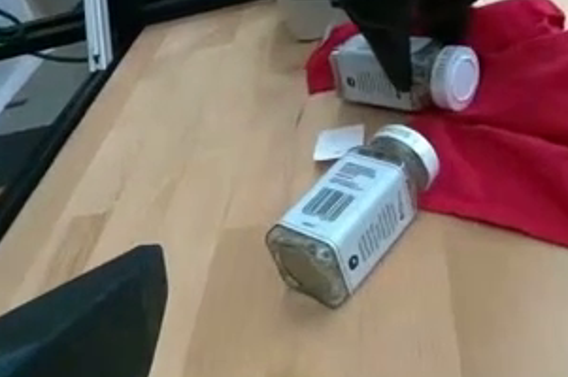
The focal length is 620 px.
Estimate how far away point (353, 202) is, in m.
0.32
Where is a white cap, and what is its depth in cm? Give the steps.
Position in the image: (453, 66)
Edges: (453, 46), (453, 110)
Apparent size = 110 - 46 = 64 px
True size ≈ 4.3 cm
Depth = focal length · true size / apparent size = 620 · 4.3 / 64 = 41.7 cm
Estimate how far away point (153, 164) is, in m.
0.49
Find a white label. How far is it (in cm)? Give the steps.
Position in the image: (353, 212)
Edges: (321, 178), (389, 246)
Apparent size = √((389 - 321)² + (246 - 178)²) = 96 px
True size ≈ 5.3 cm
Depth = focal length · true size / apparent size = 620 · 5.3 / 96 = 34.2 cm
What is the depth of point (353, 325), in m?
0.32
